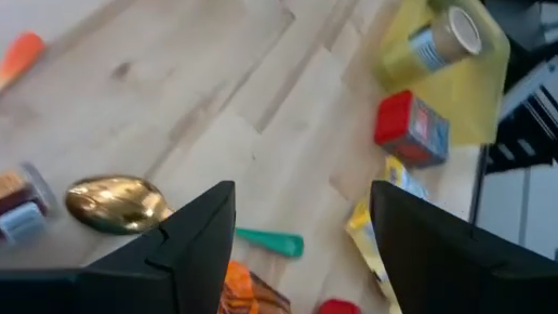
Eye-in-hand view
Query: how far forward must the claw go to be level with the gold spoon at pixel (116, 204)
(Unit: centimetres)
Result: Still 11.1 centimetres.
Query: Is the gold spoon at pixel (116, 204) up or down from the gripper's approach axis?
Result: The gripper should go down.
